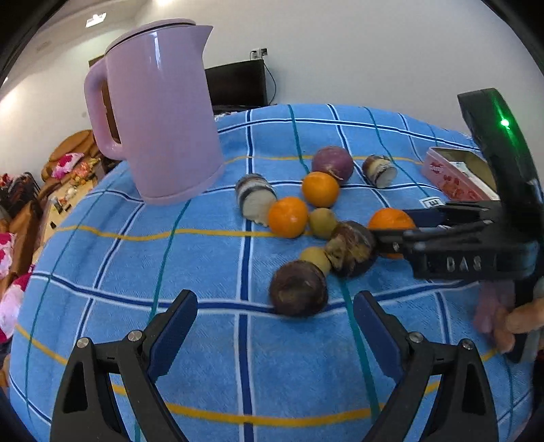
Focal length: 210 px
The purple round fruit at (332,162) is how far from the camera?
Seen from the camera, the purple round fruit at (332,162) lies at a depth of 21.9 centimetres.
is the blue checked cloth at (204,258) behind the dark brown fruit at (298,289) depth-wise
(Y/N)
Y.
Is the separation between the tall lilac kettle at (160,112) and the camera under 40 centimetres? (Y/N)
Y.
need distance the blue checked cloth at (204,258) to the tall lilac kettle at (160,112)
The blue checked cloth at (204,258) and the tall lilac kettle at (160,112) are 16.4 centimetres apart.
